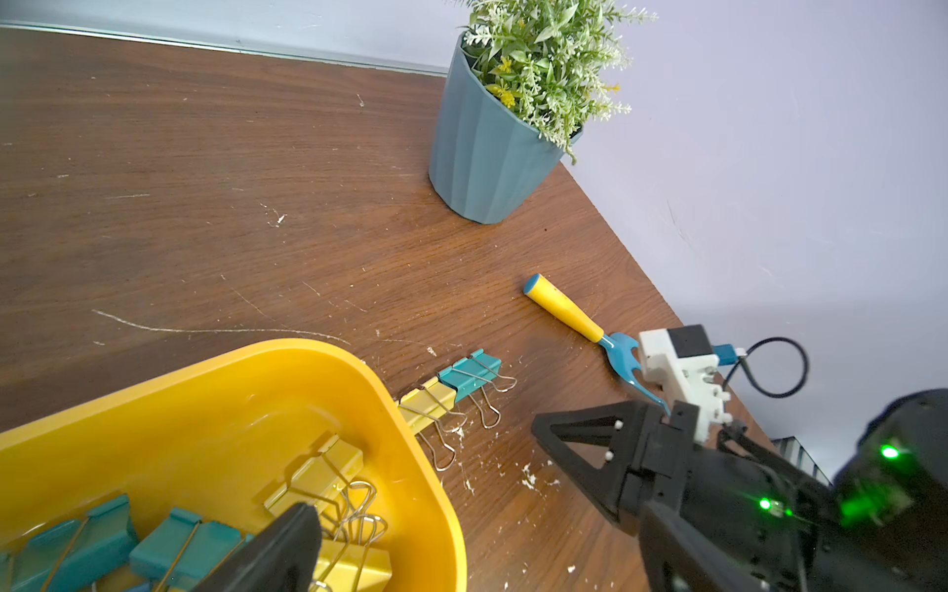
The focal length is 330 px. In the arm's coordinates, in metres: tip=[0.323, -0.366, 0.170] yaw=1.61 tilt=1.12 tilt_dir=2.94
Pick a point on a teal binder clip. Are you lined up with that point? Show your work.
Teal binder clip: pixel (84, 547)
Going straight down, the gripper lands at: (370, 537)
Error right in the image ≈ -0.126 m
Error up in the image ≈ -0.006 m
Image right, in the arm's axes = (cos(yaw), sin(yaw)) = (cos(1.61), sin(1.61)) = (-0.039, 0.999)
Image up, in the arm's axes = (-sin(yaw), cos(yaw)) = (-0.999, -0.039)
Move = error right × image right + error up × image up = -0.126 × (-0.039, 0.999) + (-0.006) × (-0.999, -0.039) = (0.011, -0.126) m
Goal = tip + move = (0.323, -0.366) + (0.011, -0.126) = (0.334, -0.492) m
Distance to move = √(0.011² + (-0.126)²) = 0.126 m
Lined up (within 0.02 m)? 0.126 ≥ 0.02, so no
